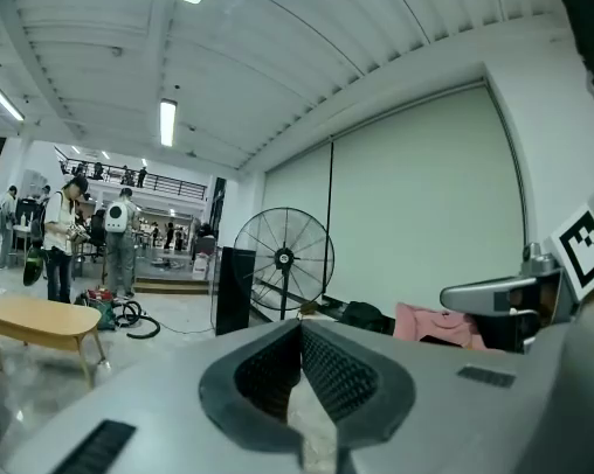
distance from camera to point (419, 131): 1.23m
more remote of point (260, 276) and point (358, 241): point (358, 241)
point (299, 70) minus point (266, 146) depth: -1.58m
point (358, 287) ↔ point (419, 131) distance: 1.58m
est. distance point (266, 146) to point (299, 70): 1.69m
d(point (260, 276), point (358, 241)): 0.99m
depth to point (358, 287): 1.64m
